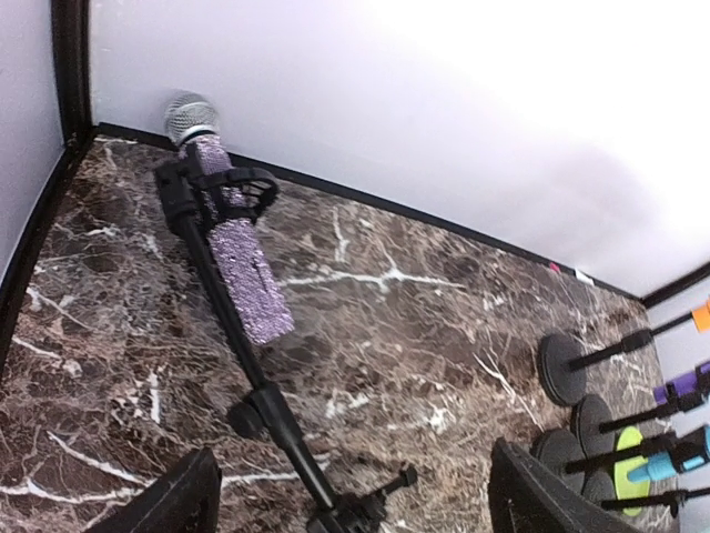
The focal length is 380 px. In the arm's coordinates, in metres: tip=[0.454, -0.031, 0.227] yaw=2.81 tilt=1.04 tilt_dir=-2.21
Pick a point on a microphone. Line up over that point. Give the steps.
Microphone: at (191, 116)
Spot straight below the gripper: (228, 469)
Offset right in the image ≈ -0.088 m
Offset up in the image ≈ 0.265 m
Image right, in the arm's axes = (cos(yaw), sin(yaw)) = (cos(2.81), sin(2.81)) = (-0.946, 0.326)
Image up, in the arm's axes = (-sin(yaw), cos(yaw)) = (-0.326, -0.946)
Move = offset right * image right + offset up * image up = -0.088 * (-0.946, 0.326) + 0.265 * (-0.326, -0.946) = (-0.003, -0.279) m
New position = tip + move = (0.454, -0.031) + (-0.003, -0.279) = (0.451, -0.310) m
Length of the move = sqrt((-0.003)^2 + (-0.279)^2) = 0.279 m
Lined up already (within 0.02 m)? 0.279 >= 0.02, so no
